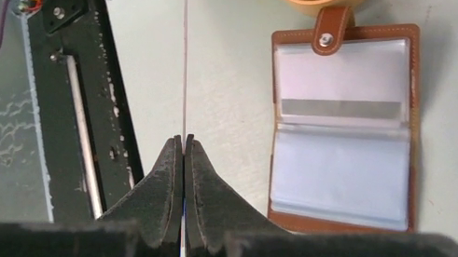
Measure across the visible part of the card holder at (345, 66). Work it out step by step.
Actual size ≈ 10.1 cm
Edges: (275, 118), (418, 122)
Size in the image = sqrt((418 - 275)^2 + (122 - 118)^2) = 143 px
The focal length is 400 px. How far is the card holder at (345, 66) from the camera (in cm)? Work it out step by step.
Depth = focal length * actual size / size in the image = 400 * 10.1 / 143 = 28.3 cm
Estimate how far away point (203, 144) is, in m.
0.37
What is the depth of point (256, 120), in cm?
34.4
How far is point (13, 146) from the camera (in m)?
0.51
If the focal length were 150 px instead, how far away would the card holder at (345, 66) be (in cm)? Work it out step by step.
Depth = focal length * actual size / size in the image = 150 * 10.1 / 143 = 10.6 cm
